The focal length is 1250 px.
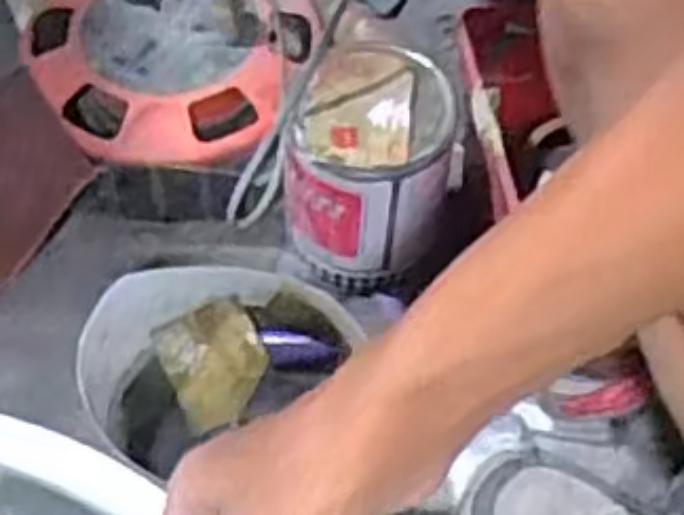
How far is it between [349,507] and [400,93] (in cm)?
38.0

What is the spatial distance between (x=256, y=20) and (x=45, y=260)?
8.12 inches

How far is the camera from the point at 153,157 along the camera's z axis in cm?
77.1

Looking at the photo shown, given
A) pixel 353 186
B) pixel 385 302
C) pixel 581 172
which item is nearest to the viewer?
pixel 581 172

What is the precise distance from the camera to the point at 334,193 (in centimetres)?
72.9

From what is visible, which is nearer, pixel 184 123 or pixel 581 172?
pixel 581 172

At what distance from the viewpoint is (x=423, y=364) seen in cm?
37.8

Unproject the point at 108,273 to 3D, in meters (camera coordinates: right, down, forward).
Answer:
(-0.153, 0.010, 0.815)

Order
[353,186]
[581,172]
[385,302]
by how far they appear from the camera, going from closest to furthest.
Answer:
[581,172] < [353,186] < [385,302]

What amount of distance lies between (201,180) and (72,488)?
0.974 ft

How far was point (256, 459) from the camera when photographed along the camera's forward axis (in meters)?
0.409

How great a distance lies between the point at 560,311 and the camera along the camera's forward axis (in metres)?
0.374

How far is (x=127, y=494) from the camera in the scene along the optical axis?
1.694ft

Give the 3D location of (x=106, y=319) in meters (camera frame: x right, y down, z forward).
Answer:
(-0.130, 0.034, 0.684)

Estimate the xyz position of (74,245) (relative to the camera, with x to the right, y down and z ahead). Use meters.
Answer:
(-0.172, -0.007, 0.800)

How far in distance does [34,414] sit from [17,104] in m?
0.197

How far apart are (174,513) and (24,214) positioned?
37.7cm

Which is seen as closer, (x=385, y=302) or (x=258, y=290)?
(x=258, y=290)

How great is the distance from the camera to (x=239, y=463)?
1.366 feet

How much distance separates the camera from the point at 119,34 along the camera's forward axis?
0.809 metres

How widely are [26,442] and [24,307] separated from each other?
282 mm

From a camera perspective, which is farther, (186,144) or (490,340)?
(186,144)

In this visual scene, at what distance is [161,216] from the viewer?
2.635 feet
